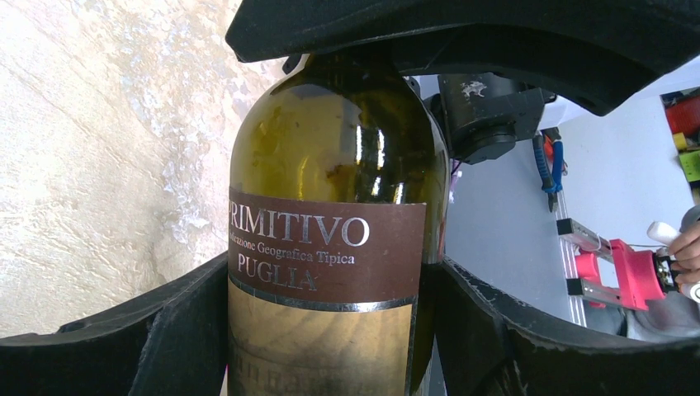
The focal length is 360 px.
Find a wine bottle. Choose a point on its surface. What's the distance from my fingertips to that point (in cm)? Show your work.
Where the fingertips would meet: pixel (337, 258), depth ≈ 14.8 cm
Wine bottle: pixel (338, 187), depth ≈ 8.9 cm
Ahead = object depth - fingertip depth = 8.9 - 14.8 = -5.9 cm
Right of the fingertips ≈ 0.3 cm
Down from the fingertips ≈ -2.7 cm
Distance = √(ahead² + right² + down²) = √((-5.9)² + 0.3² + (-2.7)²) = 6.5 cm
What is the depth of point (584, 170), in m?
2.10
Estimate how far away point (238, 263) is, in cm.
10.1
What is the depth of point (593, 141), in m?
2.12
